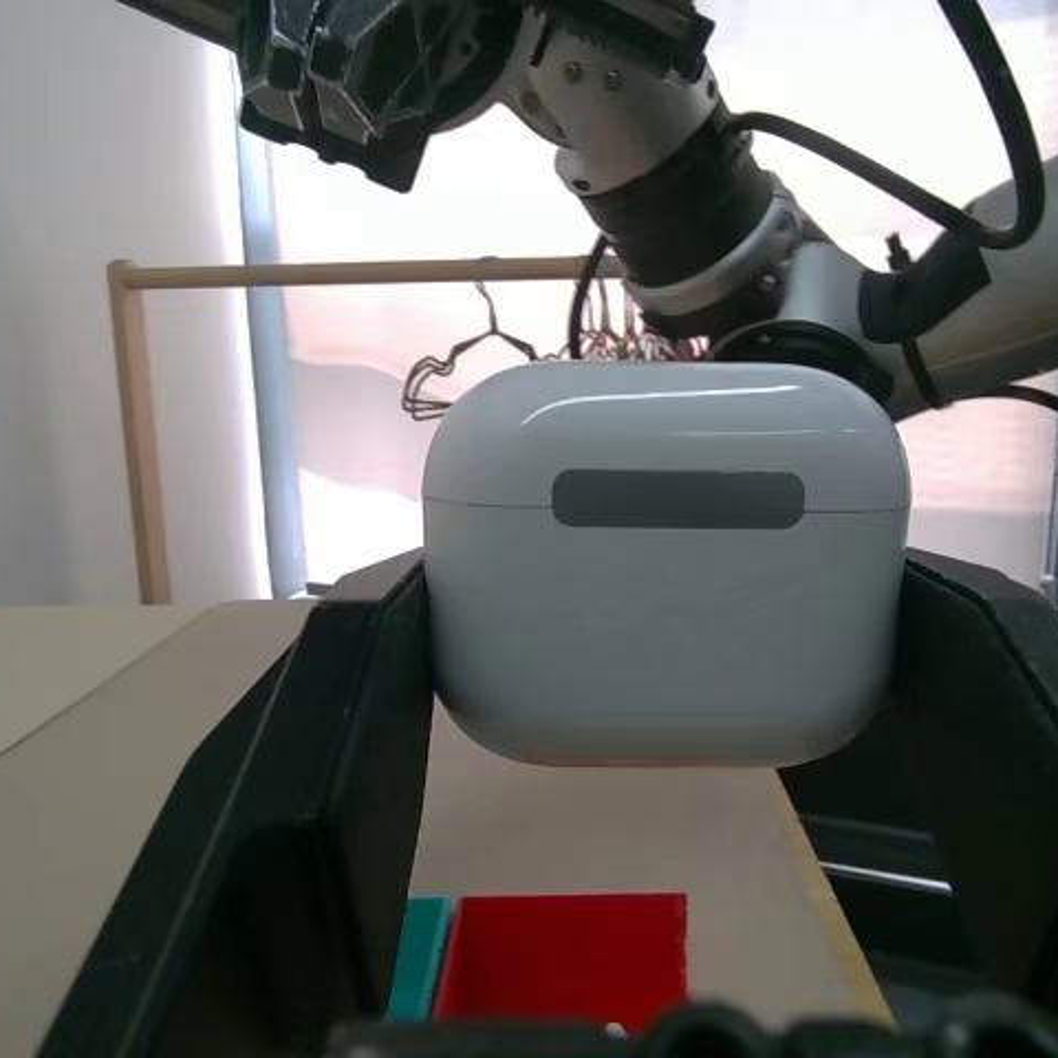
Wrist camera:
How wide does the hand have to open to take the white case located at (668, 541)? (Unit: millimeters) Just about 50 millimeters.
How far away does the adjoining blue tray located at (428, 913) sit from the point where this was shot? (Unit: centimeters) It's 26.1 centimeters away.
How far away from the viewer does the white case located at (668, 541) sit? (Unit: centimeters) About 8.7 centimeters.
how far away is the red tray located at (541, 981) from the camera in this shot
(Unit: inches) Close to 10.2 inches.
